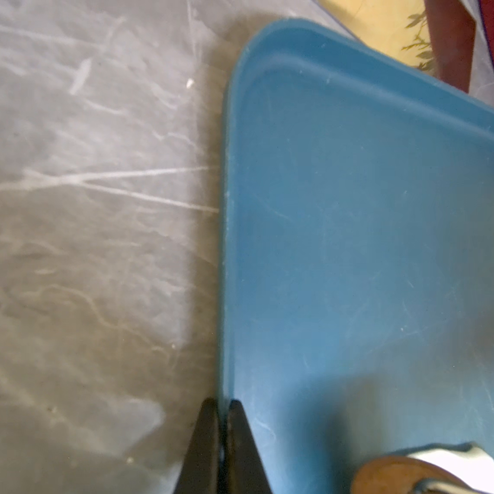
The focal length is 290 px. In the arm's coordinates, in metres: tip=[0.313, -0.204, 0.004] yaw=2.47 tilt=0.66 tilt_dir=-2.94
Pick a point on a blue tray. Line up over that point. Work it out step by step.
Blue tray: at (392, 327)
Spot straight below the gripper: (214, 411)
Offset right in the image: about 0.091 m
Offset up in the image: about 0.017 m
Image right, in the arm's axes = (cos(yaw), sin(yaw)) = (cos(2.47), sin(2.47)) = (-0.783, 0.622)
Image up, in the arm's axes = (-sin(yaw), cos(yaw)) = (-0.622, -0.783)
Move = offset right * image right + offset up * image up = 0.091 * (-0.783, 0.622) + 0.017 * (-0.622, -0.783) = (-0.082, 0.043) m
New position = tip + move = (0.313, -0.204) + (-0.082, 0.043) = (0.231, -0.161) m
Length of the move = sqrt((-0.082)^2 + 0.043^2) = 0.093 m
Lined up before the move (within 0.02 m)? 0.093 >= 0.02, so no
